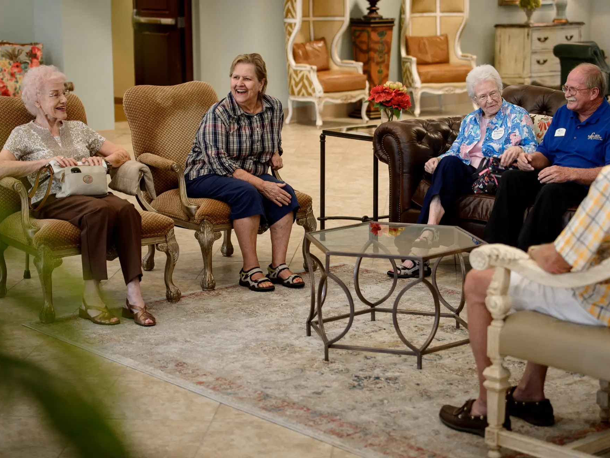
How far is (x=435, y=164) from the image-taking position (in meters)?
4.46

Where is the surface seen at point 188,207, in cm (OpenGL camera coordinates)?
(-58, 11, -422)

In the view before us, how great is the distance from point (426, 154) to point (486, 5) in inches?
338

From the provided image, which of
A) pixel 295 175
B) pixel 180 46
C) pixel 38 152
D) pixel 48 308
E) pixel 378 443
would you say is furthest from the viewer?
pixel 180 46

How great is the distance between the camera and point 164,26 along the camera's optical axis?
10958 mm

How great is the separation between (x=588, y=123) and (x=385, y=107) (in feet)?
4.76

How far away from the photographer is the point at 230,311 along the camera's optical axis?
13.0ft

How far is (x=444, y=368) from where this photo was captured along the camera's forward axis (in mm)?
3252

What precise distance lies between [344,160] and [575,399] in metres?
5.36

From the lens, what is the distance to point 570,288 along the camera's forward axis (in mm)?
2266

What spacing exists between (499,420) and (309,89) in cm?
817

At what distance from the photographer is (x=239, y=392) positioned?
3.05m

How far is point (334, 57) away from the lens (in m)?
10.7

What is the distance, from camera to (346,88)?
1046cm

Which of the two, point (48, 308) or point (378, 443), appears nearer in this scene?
point (48, 308)

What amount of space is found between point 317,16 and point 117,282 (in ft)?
22.7

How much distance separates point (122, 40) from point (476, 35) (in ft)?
16.7

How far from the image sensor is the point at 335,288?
14.1ft

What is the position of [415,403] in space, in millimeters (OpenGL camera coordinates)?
(385, -605, -2934)

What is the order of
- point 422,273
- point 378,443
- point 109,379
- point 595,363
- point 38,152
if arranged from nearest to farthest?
point 109,379
point 595,363
point 378,443
point 422,273
point 38,152

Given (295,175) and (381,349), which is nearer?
(381,349)

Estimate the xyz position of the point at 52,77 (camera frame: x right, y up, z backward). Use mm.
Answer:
(-1165, 697, -3917)

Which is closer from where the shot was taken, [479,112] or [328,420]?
[328,420]
